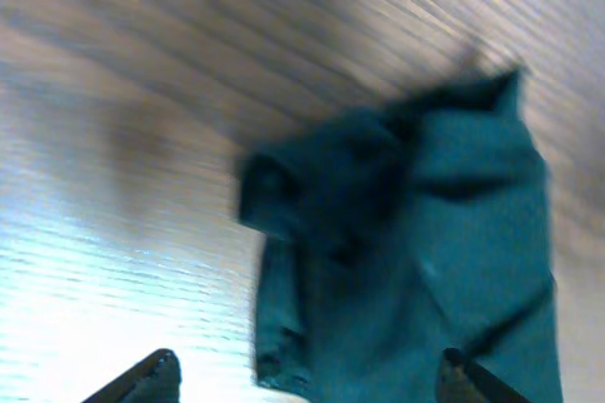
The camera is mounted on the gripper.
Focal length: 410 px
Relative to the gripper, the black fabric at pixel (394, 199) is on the right.
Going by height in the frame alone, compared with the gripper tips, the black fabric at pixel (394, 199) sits higher.
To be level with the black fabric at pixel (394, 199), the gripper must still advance 0.082 metres.
